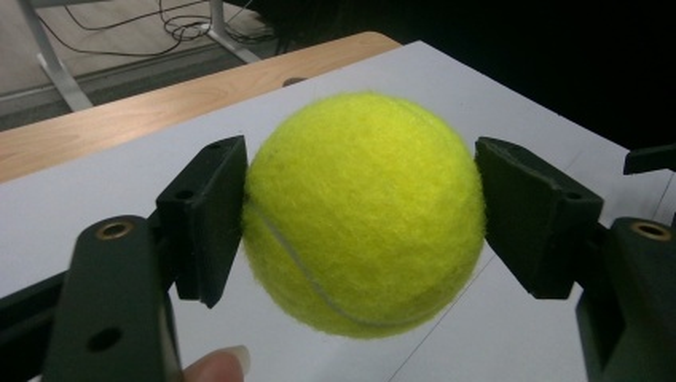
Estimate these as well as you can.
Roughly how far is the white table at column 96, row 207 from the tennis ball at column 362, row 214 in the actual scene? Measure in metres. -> 0.261
